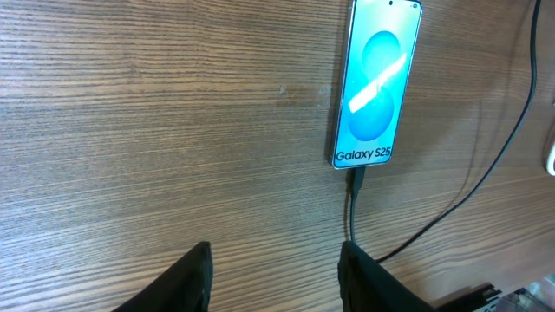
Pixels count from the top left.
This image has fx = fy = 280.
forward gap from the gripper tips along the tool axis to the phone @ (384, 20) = 7.0 inches.
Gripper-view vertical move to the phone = Up.
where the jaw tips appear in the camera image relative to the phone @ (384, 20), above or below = Below.
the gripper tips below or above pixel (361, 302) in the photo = Above.
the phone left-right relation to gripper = Right.
